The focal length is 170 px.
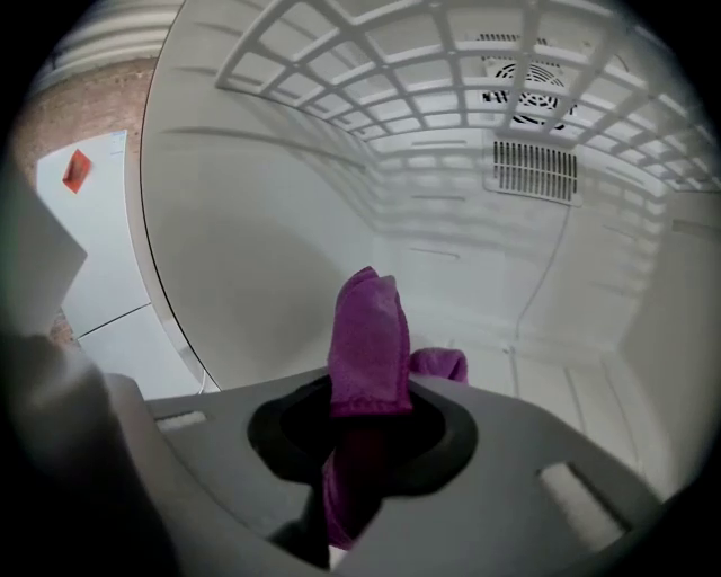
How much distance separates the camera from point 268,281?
0.327 ft

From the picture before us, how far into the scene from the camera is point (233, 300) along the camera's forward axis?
3.26 inches

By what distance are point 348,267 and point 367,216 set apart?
6.4 cm

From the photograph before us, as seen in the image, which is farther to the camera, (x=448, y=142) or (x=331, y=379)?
(x=448, y=142)

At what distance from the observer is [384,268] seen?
0.710 feet

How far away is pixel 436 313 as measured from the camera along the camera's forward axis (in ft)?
0.644

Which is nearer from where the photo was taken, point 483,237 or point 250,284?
point 250,284

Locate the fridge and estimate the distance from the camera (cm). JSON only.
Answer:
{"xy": [260, 249], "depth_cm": 9.1}

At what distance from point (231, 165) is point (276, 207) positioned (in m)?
0.037

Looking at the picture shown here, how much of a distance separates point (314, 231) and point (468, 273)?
15.9 cm

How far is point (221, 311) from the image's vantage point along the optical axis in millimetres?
78

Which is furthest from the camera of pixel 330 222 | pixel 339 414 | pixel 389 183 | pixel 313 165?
pixel 389 183

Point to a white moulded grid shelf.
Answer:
(372, 69)

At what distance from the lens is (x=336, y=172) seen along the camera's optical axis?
0.133 meters

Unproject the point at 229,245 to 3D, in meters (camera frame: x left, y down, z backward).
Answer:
(0.071, -0.022, -0.075)

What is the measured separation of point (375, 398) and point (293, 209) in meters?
0.124

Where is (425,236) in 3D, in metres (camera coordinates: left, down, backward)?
(-0.069, -0.055, -0.178)

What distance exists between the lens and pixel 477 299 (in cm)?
16.7

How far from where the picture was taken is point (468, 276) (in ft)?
0.548

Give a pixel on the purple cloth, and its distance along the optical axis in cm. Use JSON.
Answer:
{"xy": [366, 339], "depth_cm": 8.3}
